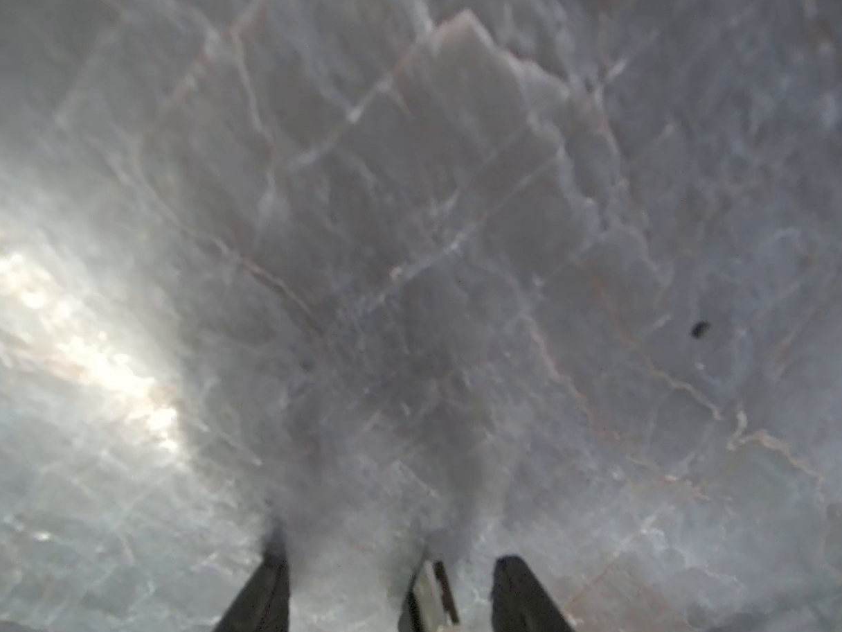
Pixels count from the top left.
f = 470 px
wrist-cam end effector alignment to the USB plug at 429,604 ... right by 0.4 inches and down by 0.2 inches
